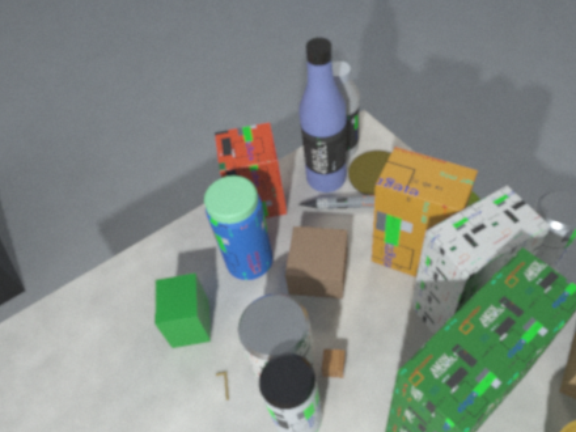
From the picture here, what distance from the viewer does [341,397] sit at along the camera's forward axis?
1.982 ft

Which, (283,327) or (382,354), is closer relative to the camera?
(283,327)

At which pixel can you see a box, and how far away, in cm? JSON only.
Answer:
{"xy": [478, 360], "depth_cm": 41.1}

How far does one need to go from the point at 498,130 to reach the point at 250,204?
1600mm

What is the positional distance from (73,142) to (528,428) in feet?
6.400

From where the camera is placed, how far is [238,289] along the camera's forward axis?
0.699 meters

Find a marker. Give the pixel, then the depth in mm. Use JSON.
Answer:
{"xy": [341, 202], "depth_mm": 746}

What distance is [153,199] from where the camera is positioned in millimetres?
1901

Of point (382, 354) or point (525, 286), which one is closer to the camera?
point (525, 286)

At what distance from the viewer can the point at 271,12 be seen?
8.164ft

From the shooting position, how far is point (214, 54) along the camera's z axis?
2.345 m

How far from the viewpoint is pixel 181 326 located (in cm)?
61.7

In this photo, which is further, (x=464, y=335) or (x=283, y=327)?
(x=283, y=327)

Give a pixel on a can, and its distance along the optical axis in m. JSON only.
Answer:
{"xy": [291, 396], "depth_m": 0.478}

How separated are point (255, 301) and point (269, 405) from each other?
11.5cm

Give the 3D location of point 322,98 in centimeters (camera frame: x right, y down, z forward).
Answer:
(4.2, -14.2, 64.9)

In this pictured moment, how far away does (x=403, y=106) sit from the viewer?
2055 mm

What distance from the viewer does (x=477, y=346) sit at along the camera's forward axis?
41.8 centimetres

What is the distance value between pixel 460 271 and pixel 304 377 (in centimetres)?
17.7

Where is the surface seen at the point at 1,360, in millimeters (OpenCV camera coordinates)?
(-350, 177, 675)
